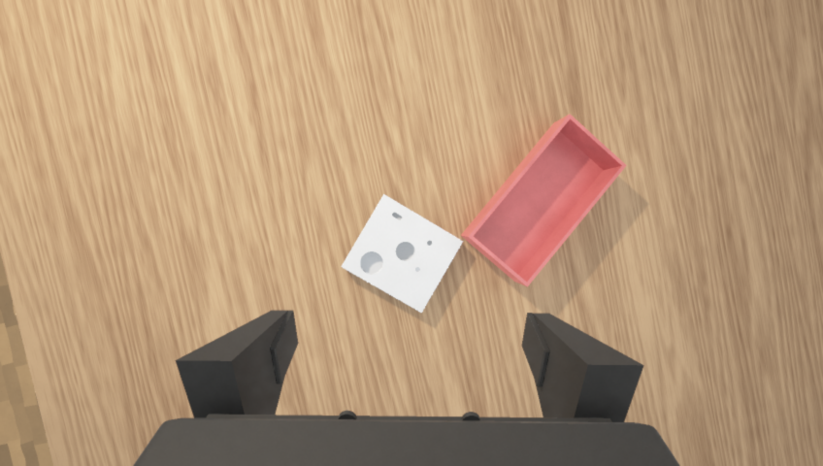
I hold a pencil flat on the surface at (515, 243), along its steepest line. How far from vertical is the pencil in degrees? approximately 90 deg
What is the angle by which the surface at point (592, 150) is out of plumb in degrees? approximately 0 deg
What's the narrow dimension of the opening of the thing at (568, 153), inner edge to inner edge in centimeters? approximately 7 cm
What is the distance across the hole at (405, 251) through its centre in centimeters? approximately 2 cm
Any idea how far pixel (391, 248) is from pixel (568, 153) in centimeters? approximately 22 cm
